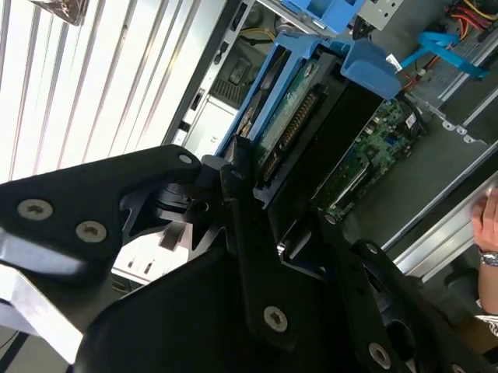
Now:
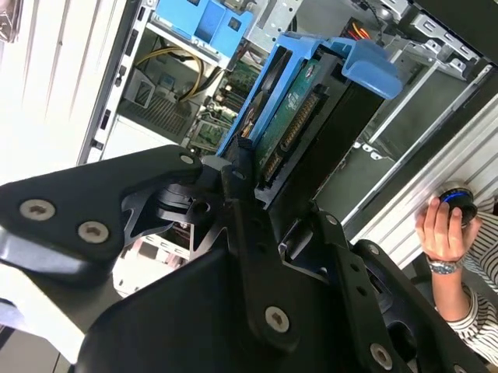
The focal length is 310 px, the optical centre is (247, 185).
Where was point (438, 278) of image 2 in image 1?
[487, 270]
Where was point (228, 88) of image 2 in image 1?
hidden
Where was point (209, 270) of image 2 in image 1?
on the gripper
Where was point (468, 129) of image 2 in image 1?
out of view
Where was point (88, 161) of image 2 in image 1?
[172, 143]
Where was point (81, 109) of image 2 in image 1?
[140, 95]
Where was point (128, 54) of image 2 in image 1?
[233, 29]
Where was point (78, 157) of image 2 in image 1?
[164, 139]
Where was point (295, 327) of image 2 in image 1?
on the gripper
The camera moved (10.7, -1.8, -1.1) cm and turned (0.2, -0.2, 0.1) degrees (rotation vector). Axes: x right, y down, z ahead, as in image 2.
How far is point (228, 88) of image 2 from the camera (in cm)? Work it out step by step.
Match in image 1: hidden, so can't triangulate
Depth by eye ≈ 45.2 cm
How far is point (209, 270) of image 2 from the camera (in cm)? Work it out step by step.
Match in image 1: it moves with the camera, so can't triangulate
Depth by eye ≈ 7.7 cm
